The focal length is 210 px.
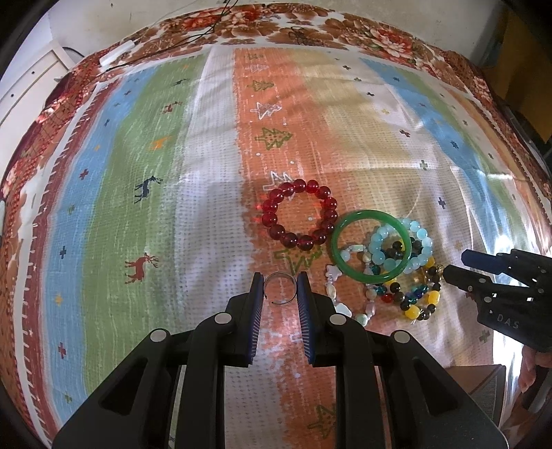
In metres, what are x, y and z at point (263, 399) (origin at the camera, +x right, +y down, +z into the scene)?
(-0.012, 0.126, 0.118)

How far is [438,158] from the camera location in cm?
23.5

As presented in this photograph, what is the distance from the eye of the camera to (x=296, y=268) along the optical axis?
0.551 feet

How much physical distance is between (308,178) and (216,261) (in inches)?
4.68

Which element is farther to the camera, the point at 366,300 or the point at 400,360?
the point at 366,300

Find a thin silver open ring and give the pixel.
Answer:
(279, 275)

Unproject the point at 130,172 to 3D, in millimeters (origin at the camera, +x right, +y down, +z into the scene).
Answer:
(-173, -64, 195)

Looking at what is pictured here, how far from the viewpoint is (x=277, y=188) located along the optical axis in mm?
200

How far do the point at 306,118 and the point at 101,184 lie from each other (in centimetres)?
27.3

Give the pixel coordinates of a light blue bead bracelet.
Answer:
(423, 242)

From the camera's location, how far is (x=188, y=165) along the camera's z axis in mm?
204

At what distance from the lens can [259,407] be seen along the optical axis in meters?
0.115

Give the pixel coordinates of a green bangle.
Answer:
(369,276)

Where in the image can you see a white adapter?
[117, 54]

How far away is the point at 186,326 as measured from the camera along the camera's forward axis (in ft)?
0.454

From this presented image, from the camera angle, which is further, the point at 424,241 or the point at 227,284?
the point at 424,241

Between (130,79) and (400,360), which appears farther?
(130,79)

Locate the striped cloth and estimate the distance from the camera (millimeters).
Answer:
(155,207), 178 millimeters

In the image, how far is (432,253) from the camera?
18.0 cm

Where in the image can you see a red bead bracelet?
(299,214)

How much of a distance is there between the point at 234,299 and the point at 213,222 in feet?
0.323

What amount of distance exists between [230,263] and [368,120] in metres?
0.262

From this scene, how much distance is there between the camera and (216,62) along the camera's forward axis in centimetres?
31.7
